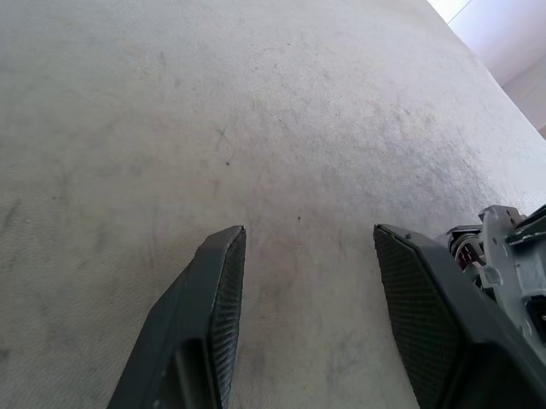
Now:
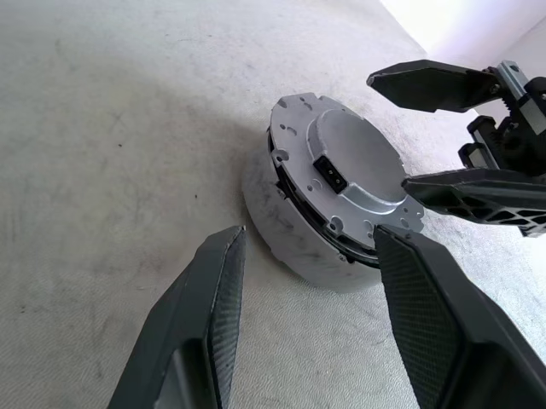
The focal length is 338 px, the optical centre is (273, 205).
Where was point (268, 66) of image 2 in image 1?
[342, 75]
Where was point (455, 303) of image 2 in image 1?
on the gripper
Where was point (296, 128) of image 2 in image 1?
moved
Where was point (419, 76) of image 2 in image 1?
moved
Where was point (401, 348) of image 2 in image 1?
on the gripper
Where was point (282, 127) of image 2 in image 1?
moved
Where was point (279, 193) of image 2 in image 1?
moved
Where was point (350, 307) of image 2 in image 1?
hidden
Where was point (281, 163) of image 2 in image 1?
moved
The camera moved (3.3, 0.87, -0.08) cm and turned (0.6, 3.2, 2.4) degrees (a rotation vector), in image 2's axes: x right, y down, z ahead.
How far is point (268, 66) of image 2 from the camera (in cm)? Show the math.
Match in image 1: (342, 75)
Lens distortion: small
Corrected for the turn = (342, 75) rotated by (-0.6, -3.2, -2.4) degrees = (317, 78)
Parallax in x = 317 - 268 = 49 px
Pixels from centre = 317 - 273 = 44 px
Depth = (focal length · move right - pixels from centre · move ahead) / parallax = (338 · 3.3 - 44 · (-0.08)) / 49 = (1115.4 - (-3.52)) / 49 = 1118.92 / 49 = 22.8 cm
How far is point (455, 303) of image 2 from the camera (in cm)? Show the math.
Match in image 1: it moves with the camera, so can't triangulate
Depth by eye ≈ 6.3 cm
